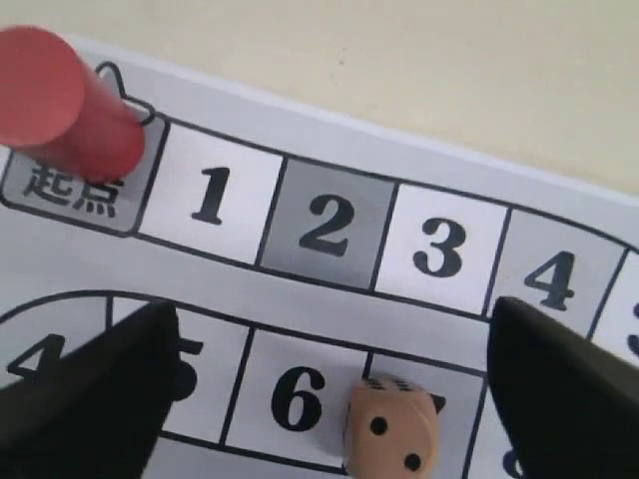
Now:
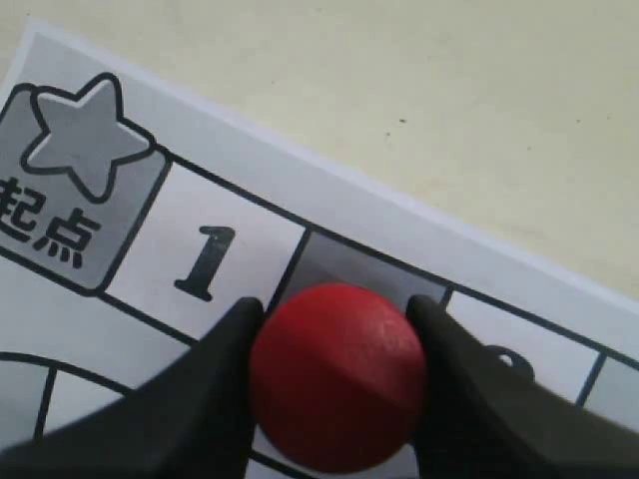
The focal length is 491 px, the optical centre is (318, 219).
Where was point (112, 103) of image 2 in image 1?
[114, 85]
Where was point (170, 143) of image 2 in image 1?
[166, 109]
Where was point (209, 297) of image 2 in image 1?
[219, 222]
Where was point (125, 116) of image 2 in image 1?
[127, 93]
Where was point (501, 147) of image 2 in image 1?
[415, 74]
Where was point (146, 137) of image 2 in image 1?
[146, 107]
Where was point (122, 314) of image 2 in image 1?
[155, 246]
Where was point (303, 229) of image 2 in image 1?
[281, 158]
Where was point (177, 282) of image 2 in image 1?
[193, 215]
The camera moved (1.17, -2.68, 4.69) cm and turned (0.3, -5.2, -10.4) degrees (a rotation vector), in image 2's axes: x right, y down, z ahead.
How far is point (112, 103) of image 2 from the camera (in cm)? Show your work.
Match in image 1: (114, 85)
Lens distortion: small
Corrected for the turn = (114, 85) rotated by (-0.3, 5.2, 10.4) degrees = (191, 62)
Parallax in x = 191 - 112 = 79 px
Pixels from centre = 191 - 318 = -127 px
Depth = (focal length * move right - pixels from centre * move ahead) / parallax = (491 * 1.17 - (-127) * 4.69) / 79 = (574.47 - (-595.63)) / 79 = 1170.1 / 79 = 14.8 cm
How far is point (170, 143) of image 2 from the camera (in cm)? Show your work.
Match in image 1: (166, 109)
Lens distortion: small
Corrected for the turn = (166, 109) rotated by (-0.3, 5.2, 10.4) degrees = (235, 93)
Parallax in x = 235 - 170 = 65 px
Pixels from centre = 235 - 318 = -83 px
Depth = (focal length * move right - pixels from centre * move ahead) / parallax = (491 * 1.17 - (-83) * 4.69) / 65 = (574.47 - (-389.27)) / 65 = 963.74 / 65 = 14.8 cm
